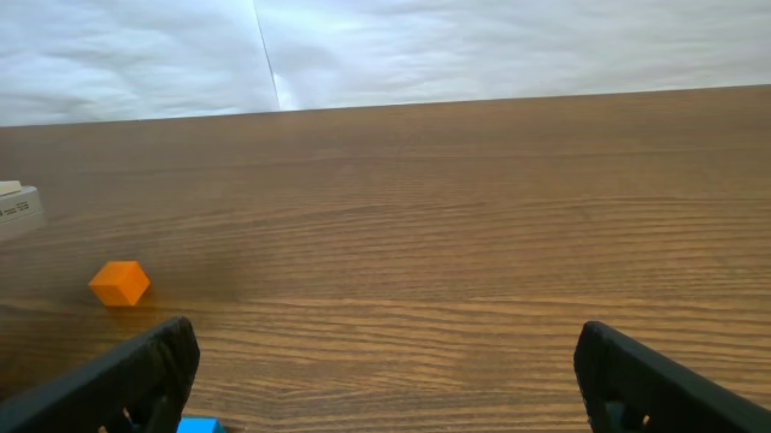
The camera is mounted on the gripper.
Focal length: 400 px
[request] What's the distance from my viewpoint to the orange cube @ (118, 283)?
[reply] 308 millimeters.
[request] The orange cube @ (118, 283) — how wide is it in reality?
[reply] 41 millimeters.
